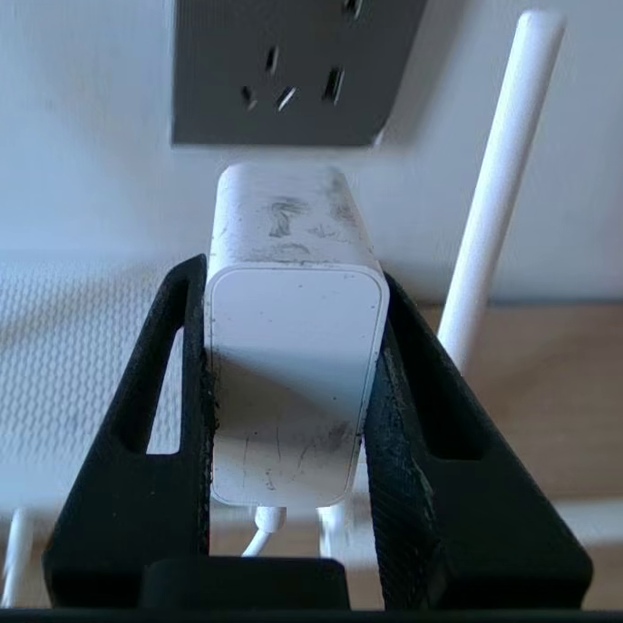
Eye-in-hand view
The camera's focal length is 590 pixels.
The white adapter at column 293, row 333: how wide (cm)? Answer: 3.0 centimeters
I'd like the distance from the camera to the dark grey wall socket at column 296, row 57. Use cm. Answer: 22.3 centimeters
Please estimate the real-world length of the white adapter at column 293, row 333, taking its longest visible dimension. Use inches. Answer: 2.8 inches
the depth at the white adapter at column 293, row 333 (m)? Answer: 0.100 meters
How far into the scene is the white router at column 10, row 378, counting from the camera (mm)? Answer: 251 millimeters
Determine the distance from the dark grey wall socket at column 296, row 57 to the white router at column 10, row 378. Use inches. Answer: 6.9 inches
